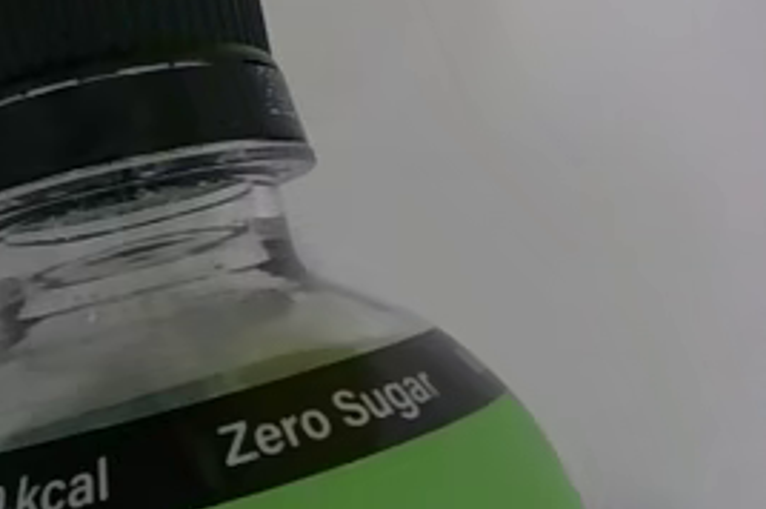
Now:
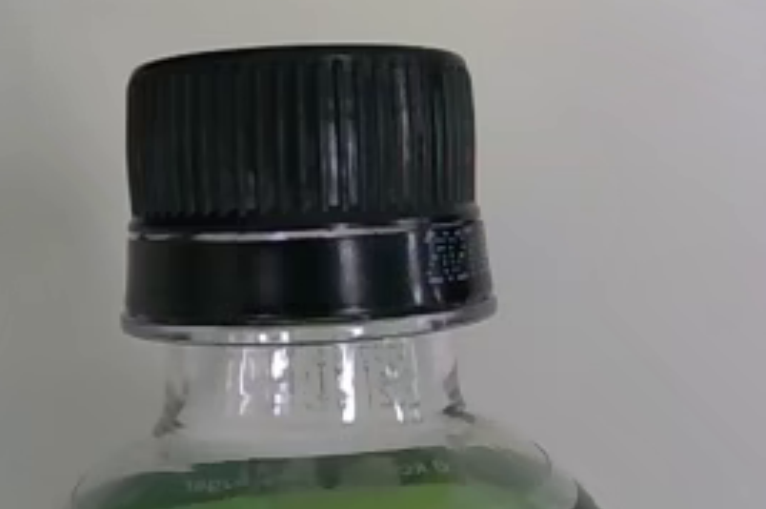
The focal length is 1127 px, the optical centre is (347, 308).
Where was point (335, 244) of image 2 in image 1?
moved
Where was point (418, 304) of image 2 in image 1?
moved
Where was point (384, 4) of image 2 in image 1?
out of view
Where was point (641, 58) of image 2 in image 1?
out of view
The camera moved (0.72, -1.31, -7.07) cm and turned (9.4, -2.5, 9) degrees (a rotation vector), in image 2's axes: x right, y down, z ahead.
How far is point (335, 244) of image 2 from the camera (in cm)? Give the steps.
Match in image 1: it moved, so can't triangulate
Estimated depth ~ 9.1 cm
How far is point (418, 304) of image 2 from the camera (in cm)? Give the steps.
Match in image 1: it moved, so can't triangulate
Estimated depth ~ 9.4 cm
